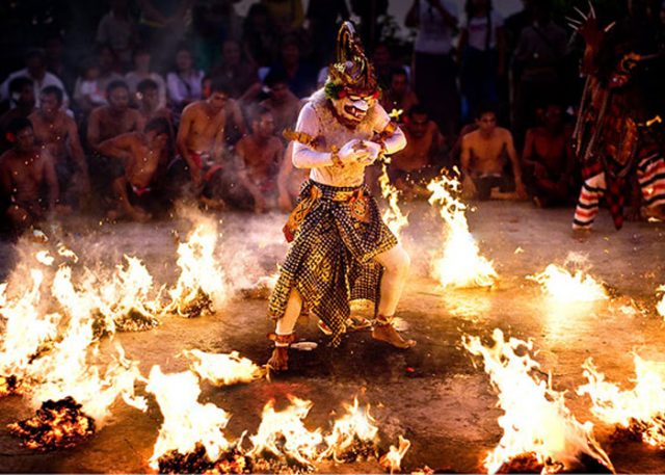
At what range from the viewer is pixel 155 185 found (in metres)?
10.2

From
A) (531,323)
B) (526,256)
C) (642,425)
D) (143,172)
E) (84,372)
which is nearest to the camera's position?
(642,425)

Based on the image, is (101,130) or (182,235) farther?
(101,130)

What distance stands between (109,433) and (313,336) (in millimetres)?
1894

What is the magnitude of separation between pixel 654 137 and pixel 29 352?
5.98 meters

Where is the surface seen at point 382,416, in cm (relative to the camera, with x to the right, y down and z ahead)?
(28, 99, 452)

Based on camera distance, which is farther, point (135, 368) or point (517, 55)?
point (517, 55)

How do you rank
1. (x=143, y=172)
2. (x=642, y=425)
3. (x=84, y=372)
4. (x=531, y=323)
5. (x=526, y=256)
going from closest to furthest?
(x=642, y=425) < (x=84, y=372) < (x=531, y=323) < (x=526, y=256) < (x=143, y=172)

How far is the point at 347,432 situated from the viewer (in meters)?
4.22

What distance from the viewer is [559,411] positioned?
3.97 m

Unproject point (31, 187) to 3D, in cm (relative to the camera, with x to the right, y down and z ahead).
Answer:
(-354, -59, 956)

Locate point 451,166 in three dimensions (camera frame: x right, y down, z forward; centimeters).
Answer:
(165, -98, 1130)

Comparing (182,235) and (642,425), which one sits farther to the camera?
(182,235)

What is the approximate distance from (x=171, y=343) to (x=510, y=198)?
21.0 ft

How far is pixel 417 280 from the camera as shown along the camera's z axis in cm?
729

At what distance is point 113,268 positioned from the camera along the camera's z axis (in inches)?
294

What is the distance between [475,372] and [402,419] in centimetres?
84

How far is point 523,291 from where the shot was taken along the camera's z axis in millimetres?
6914

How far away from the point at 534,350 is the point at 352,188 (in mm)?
1671

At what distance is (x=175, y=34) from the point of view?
1272 cm

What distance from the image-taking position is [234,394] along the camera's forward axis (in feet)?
15.8

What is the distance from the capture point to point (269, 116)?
1058 centimetres

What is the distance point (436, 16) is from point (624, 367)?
7684mm
